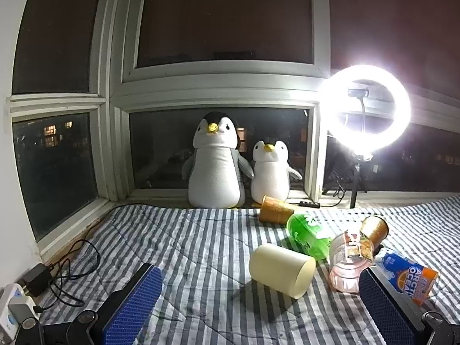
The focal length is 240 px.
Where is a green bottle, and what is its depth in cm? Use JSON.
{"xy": [306, 230], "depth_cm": 50.7}
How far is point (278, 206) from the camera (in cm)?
62.4
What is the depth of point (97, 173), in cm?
72.6
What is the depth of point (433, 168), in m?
0.879
